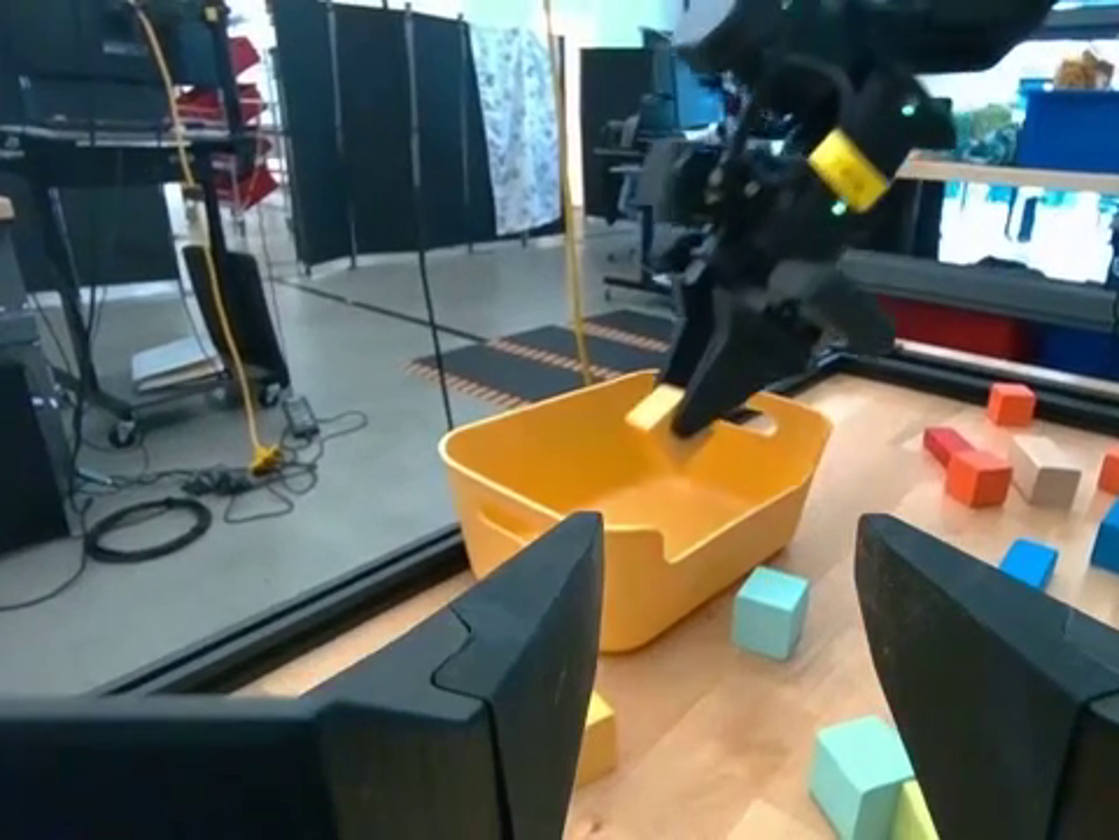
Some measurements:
Input: Which is farther away in this picture, the orange cube located at (975, 486) or the light blue cube located at (1029, 551)?
1. the light blue cube 2. the orange cube
Output: 2.
Input: How much is the width of the light-blue cube located at (770, 617)?
1. 2.2cm 2. 3.3cm
Output: 2.
Input: Seen from the camera, which is farther off, the yellow tray or the light-blue cube located at (770, 617)?
1. the yellow tray 2. the light-blue cube
Output: 1.
